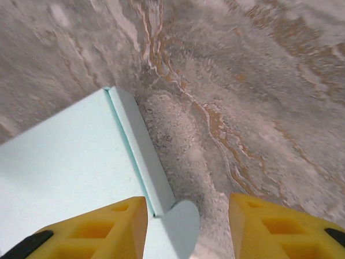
### Please find the distance between the box seen at (64, 167) and the gripper's fingertips. Measure in metres.
0.12

